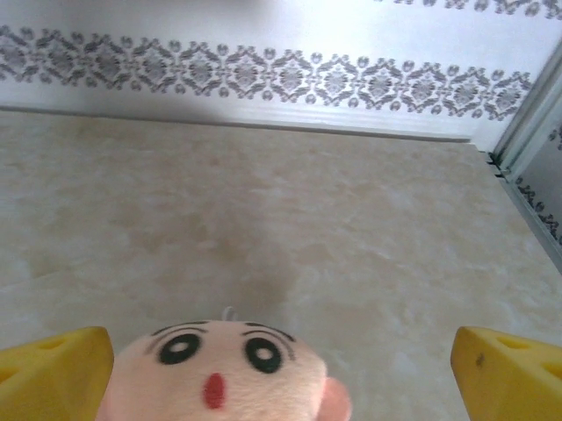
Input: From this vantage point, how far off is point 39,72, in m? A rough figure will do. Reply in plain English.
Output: The range from the camera to point 39,72 is 0.45 m.
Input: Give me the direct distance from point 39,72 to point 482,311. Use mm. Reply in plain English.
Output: The real-world distance between point 39,72 and point 482,311 is approximately 590 mm.
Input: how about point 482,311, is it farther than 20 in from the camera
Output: no
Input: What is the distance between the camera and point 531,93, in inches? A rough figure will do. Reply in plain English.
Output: In this image, the depth of point 531,93 is roughly 18 in.
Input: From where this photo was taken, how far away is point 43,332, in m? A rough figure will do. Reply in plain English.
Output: The z-distance from the camera to point 43,332 is 0.26 m.
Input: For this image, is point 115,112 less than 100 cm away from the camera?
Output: yes
